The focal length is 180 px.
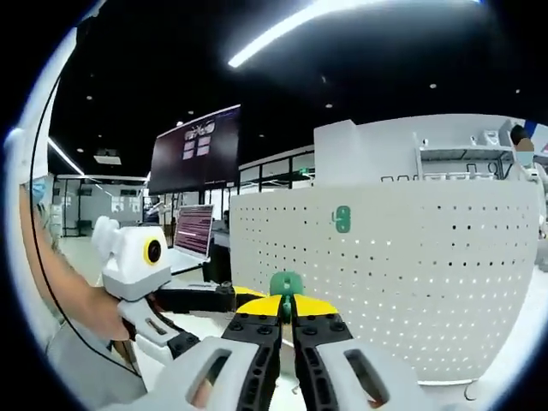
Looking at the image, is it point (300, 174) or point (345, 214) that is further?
point (300, 174)

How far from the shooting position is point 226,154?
64.5 centimetres

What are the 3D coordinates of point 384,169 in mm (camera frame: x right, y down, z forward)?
(1487, -606, 2353)

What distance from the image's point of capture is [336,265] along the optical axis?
0.952 ft

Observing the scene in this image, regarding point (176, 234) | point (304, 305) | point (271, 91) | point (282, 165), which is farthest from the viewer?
point (282, 165)

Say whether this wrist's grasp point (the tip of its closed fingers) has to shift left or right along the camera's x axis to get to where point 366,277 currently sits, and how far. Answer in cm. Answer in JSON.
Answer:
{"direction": "right", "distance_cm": 11.9}

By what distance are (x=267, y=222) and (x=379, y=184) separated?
0.822ft

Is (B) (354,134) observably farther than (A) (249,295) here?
Yes

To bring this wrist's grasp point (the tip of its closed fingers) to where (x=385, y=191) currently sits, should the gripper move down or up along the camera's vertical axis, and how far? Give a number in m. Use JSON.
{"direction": "up", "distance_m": 0.084}

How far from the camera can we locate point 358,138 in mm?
2615

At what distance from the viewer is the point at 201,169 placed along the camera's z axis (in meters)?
0.682

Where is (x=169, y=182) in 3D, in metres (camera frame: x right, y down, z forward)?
(-0.561, -0.136, 0.746)

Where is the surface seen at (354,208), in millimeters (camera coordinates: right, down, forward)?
(110, -4, 272)

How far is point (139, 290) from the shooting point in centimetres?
11.1

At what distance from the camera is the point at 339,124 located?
272.0cm

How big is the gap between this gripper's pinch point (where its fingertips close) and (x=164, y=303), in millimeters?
153

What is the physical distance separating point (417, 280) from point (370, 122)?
10.022ft

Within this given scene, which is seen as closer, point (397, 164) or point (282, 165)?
point (397, 164)

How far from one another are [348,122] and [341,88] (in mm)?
699

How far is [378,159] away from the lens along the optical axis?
2.407 m

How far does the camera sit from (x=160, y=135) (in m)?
0.784

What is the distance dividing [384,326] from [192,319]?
50.9 cm

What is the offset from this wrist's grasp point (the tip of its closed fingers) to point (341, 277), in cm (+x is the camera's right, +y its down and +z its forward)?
(8.5, 5.9, 15.7)

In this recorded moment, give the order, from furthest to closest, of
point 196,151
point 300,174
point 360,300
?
point 300,174 → point 196,151 → point 360,300

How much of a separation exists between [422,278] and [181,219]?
3.348 feet

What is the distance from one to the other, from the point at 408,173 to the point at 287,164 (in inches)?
111.05

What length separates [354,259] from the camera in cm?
26.9
